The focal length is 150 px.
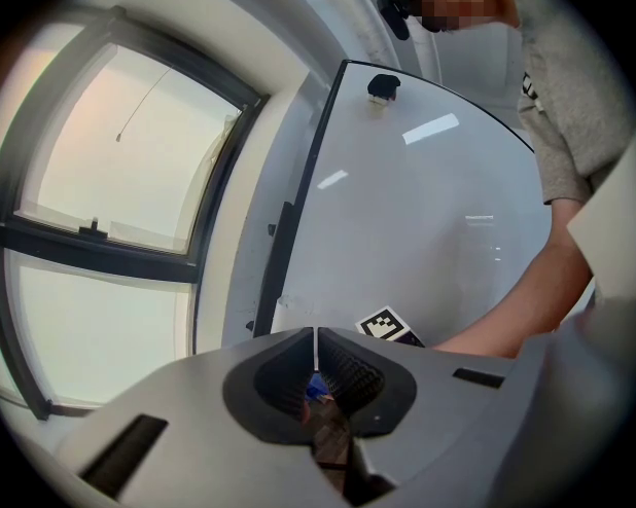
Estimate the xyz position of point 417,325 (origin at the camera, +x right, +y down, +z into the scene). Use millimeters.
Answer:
(200, 146, 266)

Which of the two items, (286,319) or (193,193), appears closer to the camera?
(286,319)

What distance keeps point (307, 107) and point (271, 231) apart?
504 mm

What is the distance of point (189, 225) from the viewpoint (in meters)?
0.534

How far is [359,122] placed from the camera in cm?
29.3

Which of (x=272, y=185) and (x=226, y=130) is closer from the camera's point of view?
(x=272, y=185)

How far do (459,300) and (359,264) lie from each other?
9.33 inches

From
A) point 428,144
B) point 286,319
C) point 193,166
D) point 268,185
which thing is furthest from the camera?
point 193,166

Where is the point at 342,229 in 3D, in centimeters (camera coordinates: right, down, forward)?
(4.6, -4.6, 28.8)

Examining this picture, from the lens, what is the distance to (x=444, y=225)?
26.6 centimetres

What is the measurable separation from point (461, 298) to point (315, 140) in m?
0.470

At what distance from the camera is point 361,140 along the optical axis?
0.952ft

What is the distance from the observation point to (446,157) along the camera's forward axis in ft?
0.878

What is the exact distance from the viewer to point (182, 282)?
1.670 feet

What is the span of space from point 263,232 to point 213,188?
358 millimetres

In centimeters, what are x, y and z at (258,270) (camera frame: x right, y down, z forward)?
(-16.7, 4.8, 42.2)

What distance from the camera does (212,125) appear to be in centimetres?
49.4

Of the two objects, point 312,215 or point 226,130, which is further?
point 226,130

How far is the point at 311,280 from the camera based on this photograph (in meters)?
0.291

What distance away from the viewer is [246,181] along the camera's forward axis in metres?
0.438

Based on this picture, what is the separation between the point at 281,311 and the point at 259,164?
42.0 centimetres

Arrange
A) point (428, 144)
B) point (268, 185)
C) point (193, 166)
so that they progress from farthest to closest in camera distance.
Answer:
point (193, 166) > point (268, 185) > point (428, 144)

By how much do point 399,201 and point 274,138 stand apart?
0.407m
